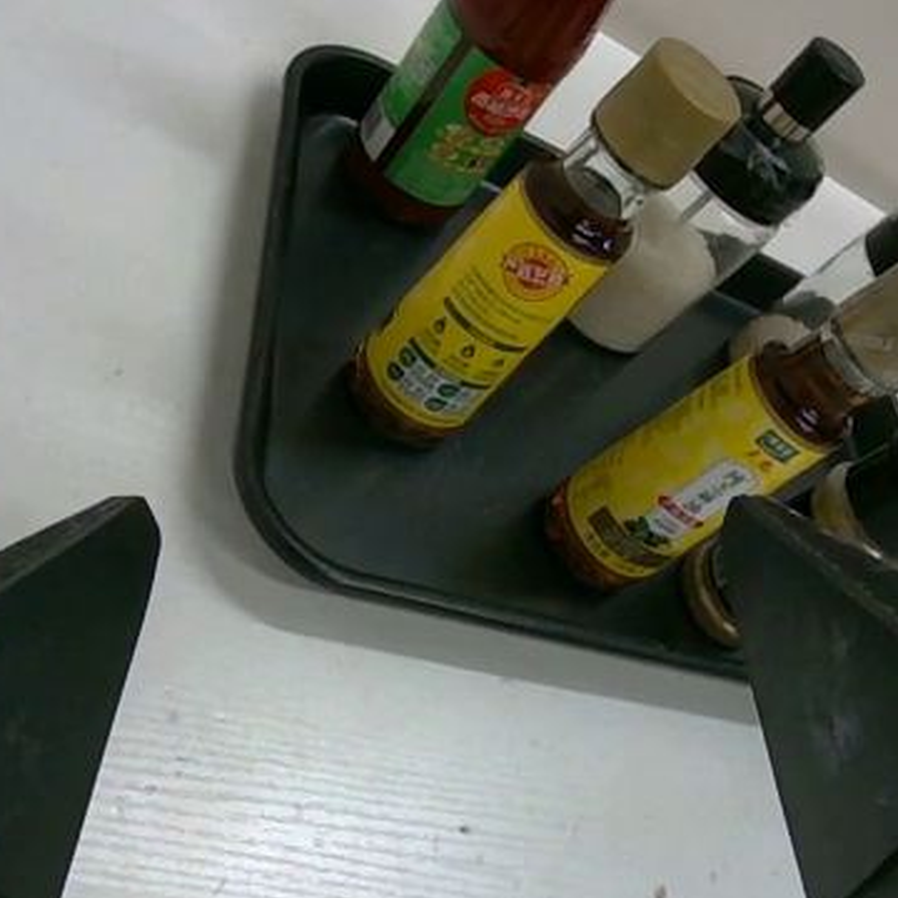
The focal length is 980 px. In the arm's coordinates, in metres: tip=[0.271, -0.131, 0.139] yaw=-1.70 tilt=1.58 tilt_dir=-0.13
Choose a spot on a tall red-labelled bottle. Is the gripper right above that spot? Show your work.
Tall red-labelled bottle: at (525, 3)
Going straight down, the gripper lands at: (148, 768)
Error right in the image ≈ 0.039 m
Error up in the image ≈ 0.223 m
Image right, in the arm's axes = (cos(yaw), sin(yaw)) = (cos(-1.70), sin(-1.70)) = (-0.129, -0.992)
Image up, in the arm's axes = (-sin(yaw), cos(yaw)) = (0.992, -0.129)
Move = error right × image right + error up × image up = 0.039 × (-0.129, -0.992) + 0.223 × (0.992, -0.129) = (0.216, -0.067) m
Target = tip + move = (0.271, -0.131) + (0.216, -0.067) = (0.487, -0.198) m
Length of the move = √(0.216² + (-0.067)²) = 0.226 m
Lined up (within 0.02 m)? 0.226 ≥ 0.02, so no
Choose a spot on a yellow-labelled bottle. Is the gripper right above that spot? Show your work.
Yellow-labelled bottle: at (552, 233)
Going straight down, the gripper lands at: (148, 768)
Error right in the image ≈ 0.048 m
Error up in the image ≈ 0.120 m
Image right, in the arm's axes = (cos(yaw), sin(yaw)) = (cos(-1.70), sin(-1.70)) = (-0.129, -0.992)
Image up, in the arm's axes = (-sin(yaw), cos(yaw)) = (0.992, -0.129)
Move = error right × image right + error up × image up = 0.048 × (-0.129, -0.992) + 0.120 × (0.992, -0.129) = (0.113, -0.063) m
Target = tip + move = (0.271, -0.131) + (0.113, -0.063) = (0.384, -0.194) m
Length of the move = √(0.113² + (-0.063)²) = 0.129 m
Lined up (within 0.02 m)? 0.129 ≥ 0.02, so no
